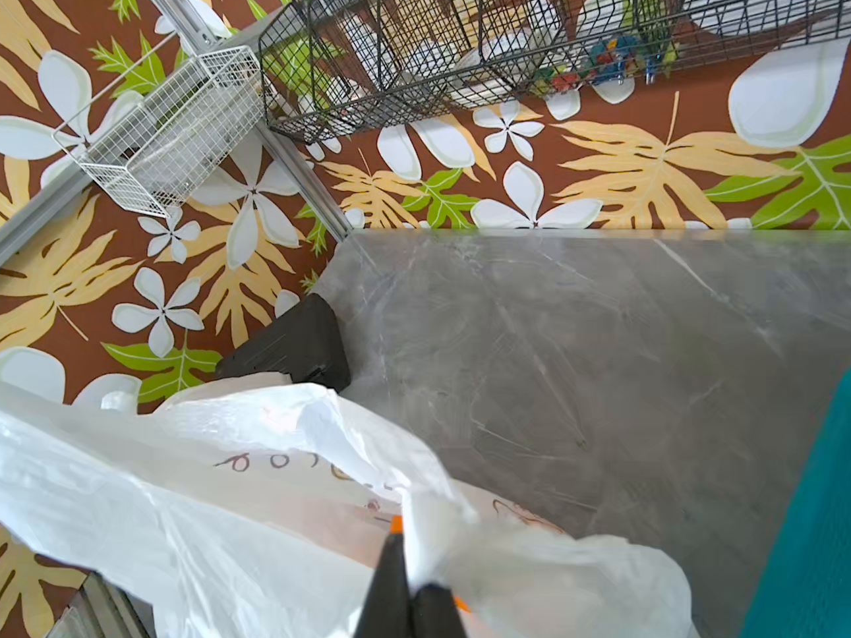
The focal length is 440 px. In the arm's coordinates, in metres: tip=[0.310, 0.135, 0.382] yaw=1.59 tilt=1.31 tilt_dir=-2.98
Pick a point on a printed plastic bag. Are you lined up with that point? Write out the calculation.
Printed plastic bag: at (115, 497)
Going straight down, the gripper lands: below the picture
Offset right in the picture: about -0.135 m
Offset up in the picture: about 0.044 m
Picture right, in the arm's axes = (cos(yaw), sin(yaw)) = (cos(1.59), sin(1.59)) = (-0.019, 1.000)
Picture up, in the arm's axes = (-sin(yaw), cos(yaw)) = (-1.000, -0.019)
Move = offset right * picture right + offset up * picture up = -0.135 * (-0.019, 1.000) + 0.044 * (-1.000, -0.019) = (-0.041, -0.136) m
Goal = tip + move = (0.310, 0.135) + (-0.041, -0.136) = (0.269, -0.001) m
Length of the move = sqrt((-0.041)^2 + (-0.136)^2) = 0.142 m
Lined up (within 0.02 m)? 0.142 >= 0.02, so no
